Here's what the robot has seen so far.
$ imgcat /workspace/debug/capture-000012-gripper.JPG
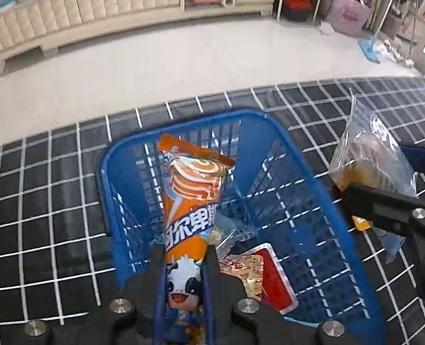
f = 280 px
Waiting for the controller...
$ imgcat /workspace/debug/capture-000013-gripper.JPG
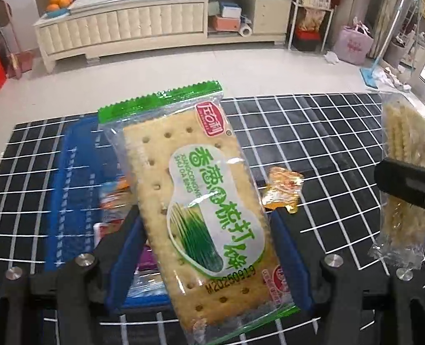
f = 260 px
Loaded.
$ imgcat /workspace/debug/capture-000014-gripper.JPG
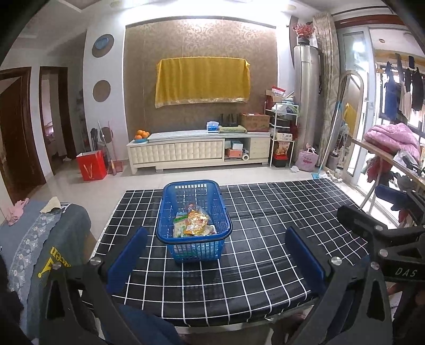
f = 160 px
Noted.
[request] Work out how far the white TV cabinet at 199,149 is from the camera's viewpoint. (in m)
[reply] around 1.683 meters
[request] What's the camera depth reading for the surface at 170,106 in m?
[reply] around 1.721 meters
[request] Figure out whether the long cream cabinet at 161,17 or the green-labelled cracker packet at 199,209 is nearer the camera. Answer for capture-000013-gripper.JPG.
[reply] the green-labelled cracker packet
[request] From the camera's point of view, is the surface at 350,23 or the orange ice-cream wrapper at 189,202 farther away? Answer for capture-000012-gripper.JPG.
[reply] the surface at 350,23
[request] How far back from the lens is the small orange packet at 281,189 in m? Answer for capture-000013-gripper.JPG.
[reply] around 0.386 meters
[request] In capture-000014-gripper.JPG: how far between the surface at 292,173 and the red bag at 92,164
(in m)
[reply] around 2.316 meters
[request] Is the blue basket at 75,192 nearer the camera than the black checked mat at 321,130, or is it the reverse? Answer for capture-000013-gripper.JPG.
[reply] the blue basket
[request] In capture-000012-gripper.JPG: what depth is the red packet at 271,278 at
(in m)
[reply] around 0.271 meters
